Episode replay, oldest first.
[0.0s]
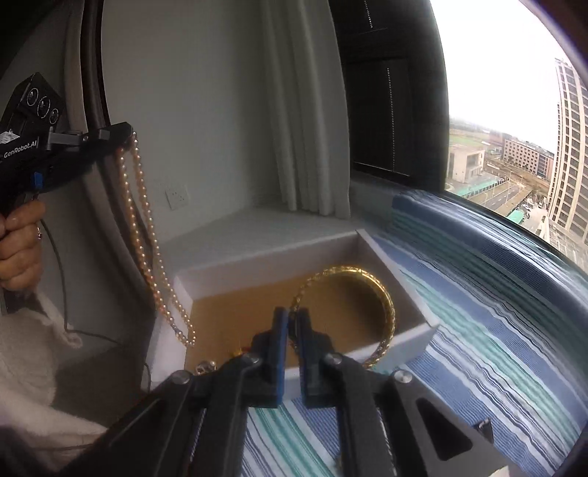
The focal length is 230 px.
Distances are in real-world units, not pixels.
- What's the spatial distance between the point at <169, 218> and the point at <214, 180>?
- ~9.9 inches.
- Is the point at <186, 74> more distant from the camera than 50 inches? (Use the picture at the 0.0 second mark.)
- Nope.
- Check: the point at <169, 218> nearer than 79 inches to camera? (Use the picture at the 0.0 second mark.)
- Yep.
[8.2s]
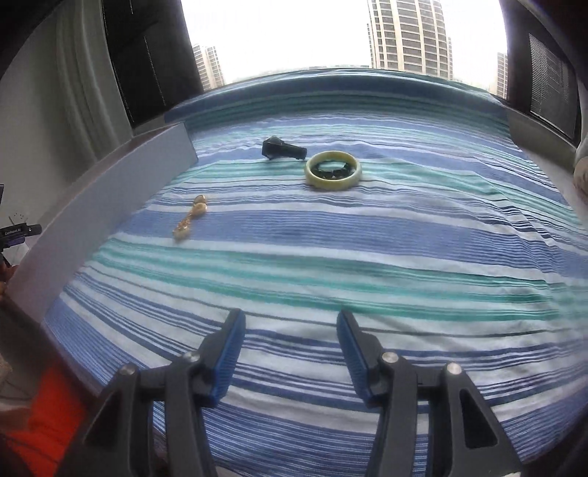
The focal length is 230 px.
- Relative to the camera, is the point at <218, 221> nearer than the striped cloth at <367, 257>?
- Nope.
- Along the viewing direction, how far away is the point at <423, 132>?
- ~15.7 inches.
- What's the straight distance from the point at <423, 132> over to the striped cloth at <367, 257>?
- ~16.6 inches.
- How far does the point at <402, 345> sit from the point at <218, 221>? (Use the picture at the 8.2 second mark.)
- ~9.4 inches.
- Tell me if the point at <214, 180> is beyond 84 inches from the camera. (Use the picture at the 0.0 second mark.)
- Nope.
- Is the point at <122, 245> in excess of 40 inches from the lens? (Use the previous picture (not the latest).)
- Nope.
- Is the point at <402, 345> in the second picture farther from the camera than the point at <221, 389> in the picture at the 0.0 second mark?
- Yep.
